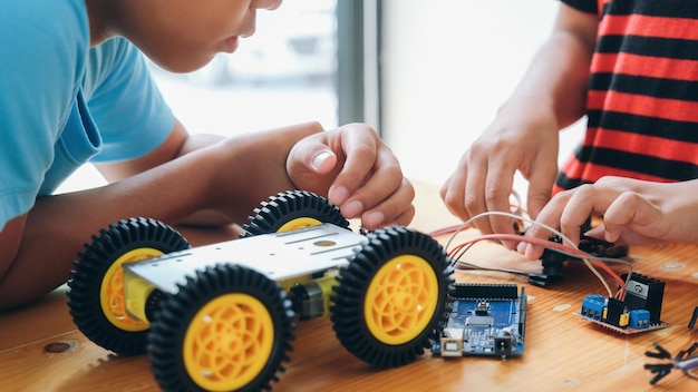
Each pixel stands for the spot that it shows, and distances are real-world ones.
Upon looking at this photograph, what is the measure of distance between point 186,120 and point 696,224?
4.98 ft

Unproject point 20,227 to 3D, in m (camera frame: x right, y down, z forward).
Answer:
(-0.30, 0.03, 0.68)

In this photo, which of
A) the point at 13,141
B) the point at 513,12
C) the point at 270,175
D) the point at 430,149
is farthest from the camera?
the point at 430,149

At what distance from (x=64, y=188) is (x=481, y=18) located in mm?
1122

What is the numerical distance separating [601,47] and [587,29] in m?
0.08

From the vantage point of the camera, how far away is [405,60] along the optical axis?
2111 millimetres

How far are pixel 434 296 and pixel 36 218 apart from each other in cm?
45

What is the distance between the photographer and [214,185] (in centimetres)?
88

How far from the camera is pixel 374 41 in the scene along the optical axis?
212 centimetres

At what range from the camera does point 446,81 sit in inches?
79.2

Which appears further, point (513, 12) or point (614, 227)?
point (513, 12)

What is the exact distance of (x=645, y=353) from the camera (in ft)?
1.77

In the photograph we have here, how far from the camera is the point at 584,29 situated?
109 cm

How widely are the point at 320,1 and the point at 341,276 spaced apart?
168cm

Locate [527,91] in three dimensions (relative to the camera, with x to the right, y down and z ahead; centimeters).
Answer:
(24, -14, 99)

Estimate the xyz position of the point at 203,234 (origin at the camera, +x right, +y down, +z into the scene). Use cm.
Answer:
(-18, 5, 90)

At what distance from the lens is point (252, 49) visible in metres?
2.03

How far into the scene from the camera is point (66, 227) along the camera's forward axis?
751 mm

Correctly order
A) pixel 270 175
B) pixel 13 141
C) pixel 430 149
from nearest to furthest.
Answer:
pixel 13 141, pixel 270 175, pixel 430 149

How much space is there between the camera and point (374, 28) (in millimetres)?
2107

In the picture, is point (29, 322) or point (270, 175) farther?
point (270, 175)

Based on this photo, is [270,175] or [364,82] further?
[364,82]

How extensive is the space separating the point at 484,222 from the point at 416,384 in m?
0.36
